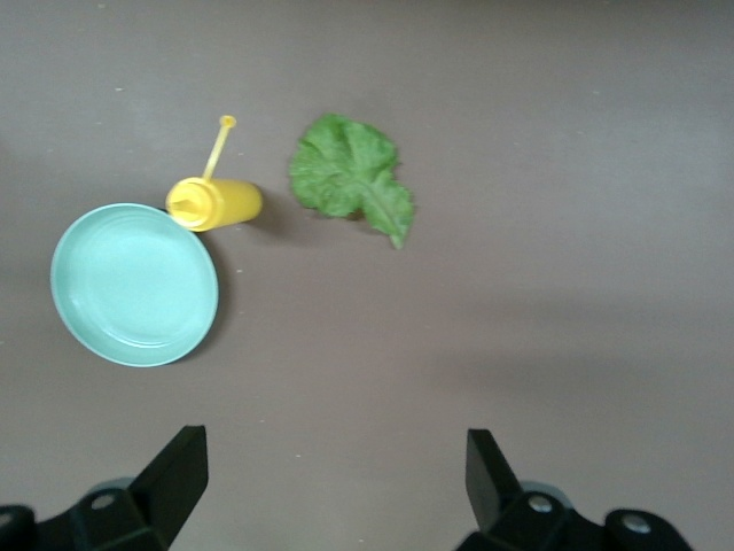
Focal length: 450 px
A point one quarter of the way from the yellow squeeze bottle located at (218, 201) toward the ruffled green lettuce leaf located at (350, 179) lies on which side of the yellow squeeze bottle located at (218, 201), left or right?
Answer: Right.
If this photo were cropped to just its right half, would most of the yellow squeeze bottle located at (218, 201) survive the crop?
Answer: No.
